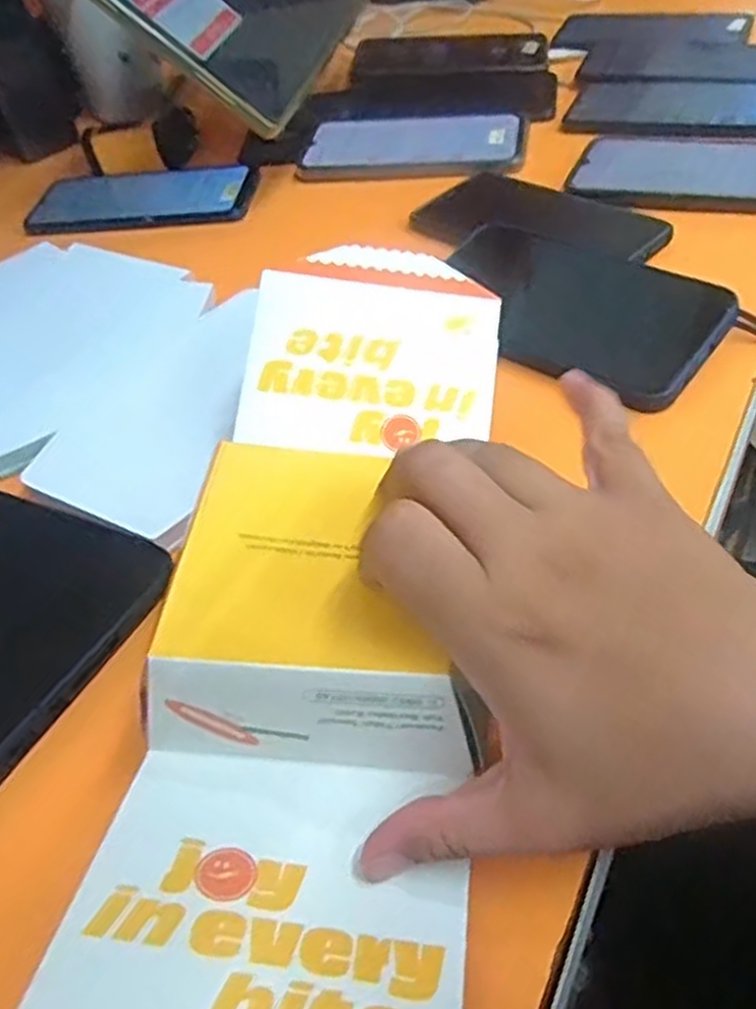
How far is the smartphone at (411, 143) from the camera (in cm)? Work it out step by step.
Edges: (303, 153), (524, 143)
True size across the line of sight ≈ 16.7 cm
Size in pixels = √((524 - 303)² + (153 - 143)²) = 221 px
Focal length ≈ 790 px
Distance from the camera = focal length × true size / size in pixels = 790 × 16.7 / 221 = 59.7 cm
